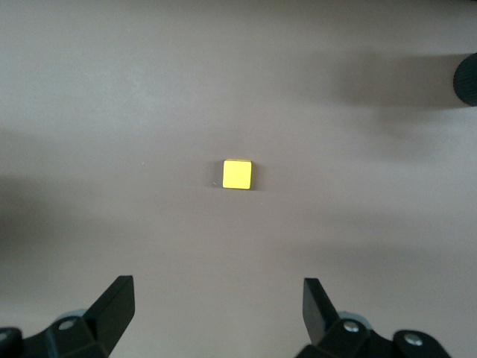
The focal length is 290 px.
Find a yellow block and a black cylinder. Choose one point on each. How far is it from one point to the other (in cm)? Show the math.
Yellow block: pixel (237, 169), depth ~ 51.6 cm
Black cylinder: pixel (464, 86), depth ~ 50.5 cm
Difference in the image plane ~ 42.8 cm
Depth difference = 51.6 - 50.5 = 1.1 cm
Distance = sqrt(difference in the image plane**2 + depth difference**2) = sqrt(42.8**2 + 1.1**2) = 42.8 cm
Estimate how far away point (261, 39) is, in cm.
54.1
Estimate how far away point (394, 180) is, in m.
0.563
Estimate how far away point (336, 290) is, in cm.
59.7
